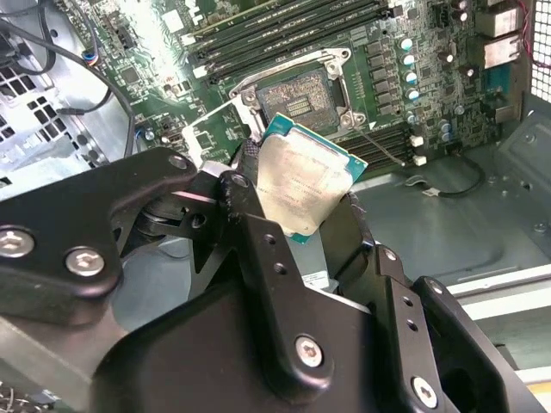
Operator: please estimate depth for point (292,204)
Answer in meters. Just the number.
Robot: 0.154
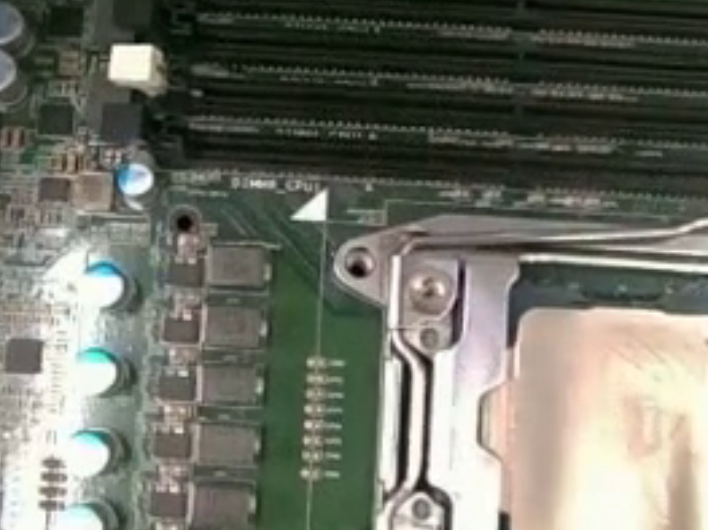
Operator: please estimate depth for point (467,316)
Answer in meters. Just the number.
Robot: 0.186
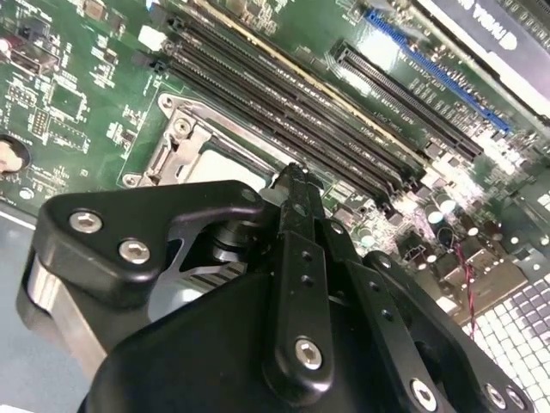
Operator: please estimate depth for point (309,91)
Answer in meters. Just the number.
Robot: 0.165
